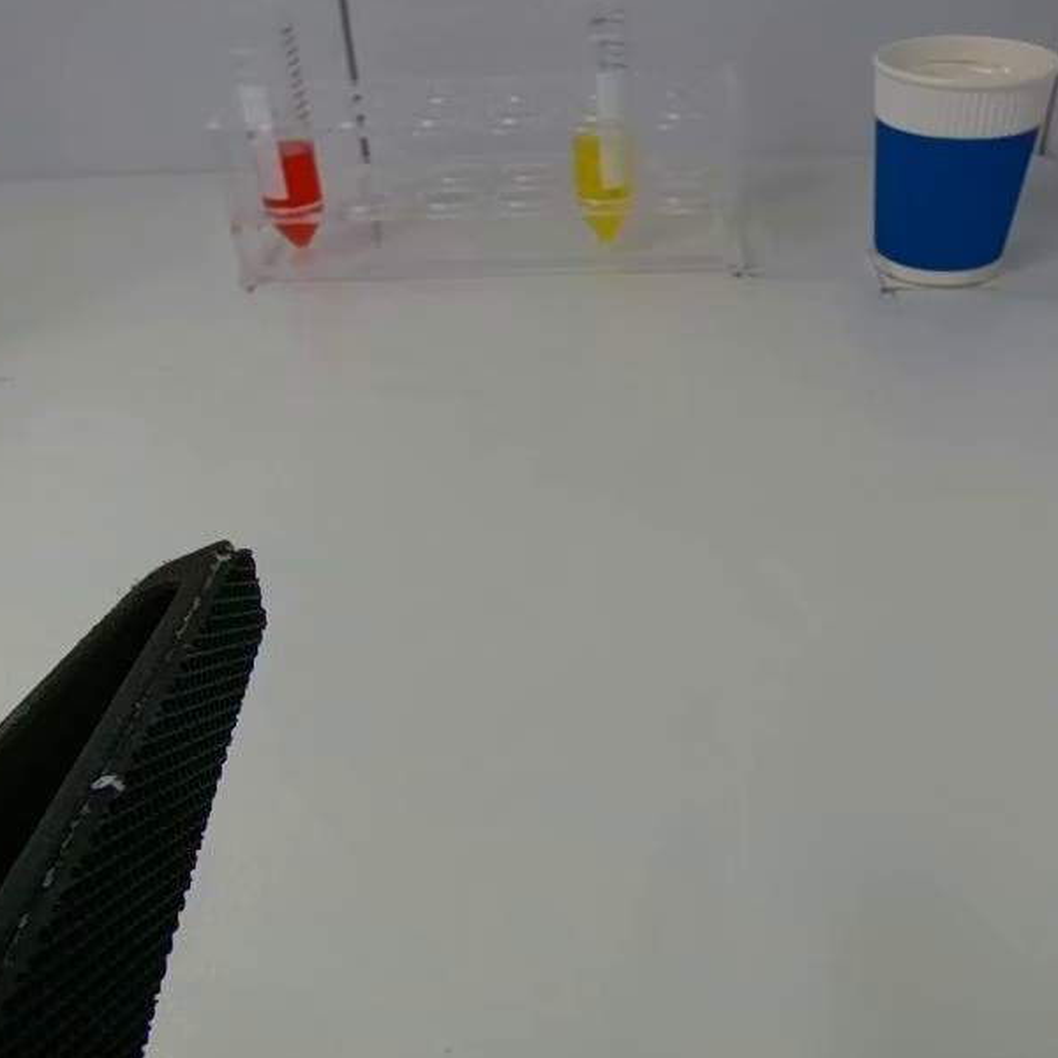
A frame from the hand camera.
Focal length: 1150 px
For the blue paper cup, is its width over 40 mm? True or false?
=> true
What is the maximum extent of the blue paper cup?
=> 110 mm or so.
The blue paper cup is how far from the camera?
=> It's roughly 456 mm from the lens.
